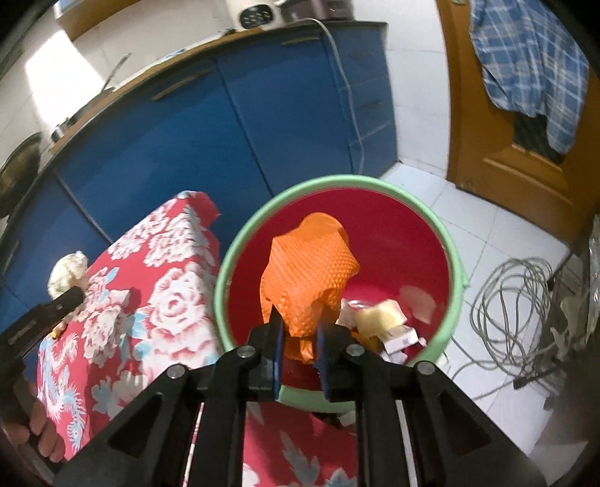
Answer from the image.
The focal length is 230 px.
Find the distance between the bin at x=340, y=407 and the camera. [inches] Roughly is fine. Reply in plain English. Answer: The distance between the lens and the bin at x=340, y=407 is 5 inches.
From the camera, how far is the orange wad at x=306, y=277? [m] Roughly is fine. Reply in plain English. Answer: In this image, the depth of the orange wad at x=306, y=277 is roughly 0.11 metres.
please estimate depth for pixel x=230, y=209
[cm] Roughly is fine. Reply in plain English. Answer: Pixel x=230, y=209 has a depth from the camera of 65 centimetres.
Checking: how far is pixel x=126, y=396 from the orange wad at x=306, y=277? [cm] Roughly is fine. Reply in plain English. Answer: The distance from pixel x=126, y=396 to the orange wad at x=306, y=277 is 22 centimetres.
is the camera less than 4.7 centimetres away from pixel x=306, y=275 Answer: no
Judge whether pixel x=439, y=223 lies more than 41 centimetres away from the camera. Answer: no
